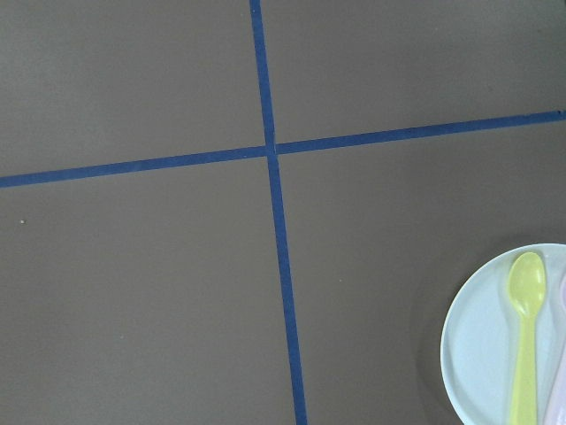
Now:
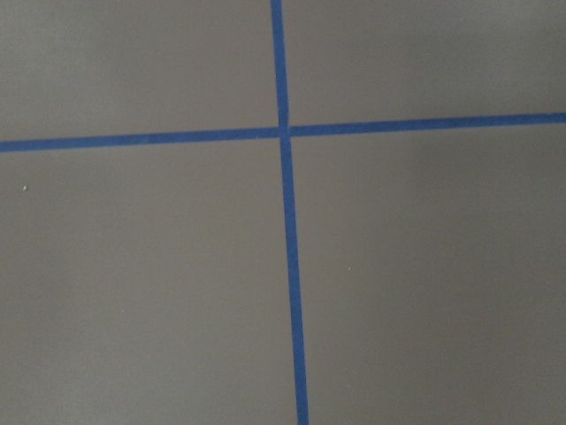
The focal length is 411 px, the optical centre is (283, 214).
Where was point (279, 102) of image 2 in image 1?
[265, 122]
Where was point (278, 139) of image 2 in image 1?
[265, 158]
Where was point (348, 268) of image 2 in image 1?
[341, 280]
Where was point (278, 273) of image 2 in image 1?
[273, 288]
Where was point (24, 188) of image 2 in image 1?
[22, 221]
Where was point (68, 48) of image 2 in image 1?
[59, 82]
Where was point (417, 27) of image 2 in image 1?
[395, 41]
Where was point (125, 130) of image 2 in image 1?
[117, 158]
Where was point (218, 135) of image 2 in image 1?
[207, 157]
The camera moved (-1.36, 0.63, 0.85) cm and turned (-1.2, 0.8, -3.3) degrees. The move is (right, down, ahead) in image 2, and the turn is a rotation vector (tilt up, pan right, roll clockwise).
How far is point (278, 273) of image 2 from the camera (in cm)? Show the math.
Same point in image 1: (273, 288)
Lens distortion: small
Corrected for the turn = (273, 288) rotated by (1.2, -0.8, 3.3) degrees = (263, 278)
Shift in x = 263 - 278 = -15 px
Pixels from centre = 263 - 283 = -20 px
Depth = (focal length · move right - pixels from centre · move ahead) / shift = (411 · (-1.36) - (-20) · 0.85) / (-15) = (-558.96 - (-17)) / (-15) = -541.96 / (-15) = 36.1 cm
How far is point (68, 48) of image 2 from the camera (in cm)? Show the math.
Same point in image 1: (59, 82)
Lens distortion: small
Corrected for the turn = (59, 82) rotated by (1.2, -0.8, 3.3) degrees = (58, 58)
Shift in x = 58 - 68 = -10 px
Pixels from centre = 58 - 283 = -225 px
Depth = (focal length · move right - pixels from centre · move ahead) / shift = (411 · (-1.36) - (-225) · 0.85) / (-10) = (-558.96 - (-191.25)) / (-10) = -367.71 / (-10) = 36.8 cm
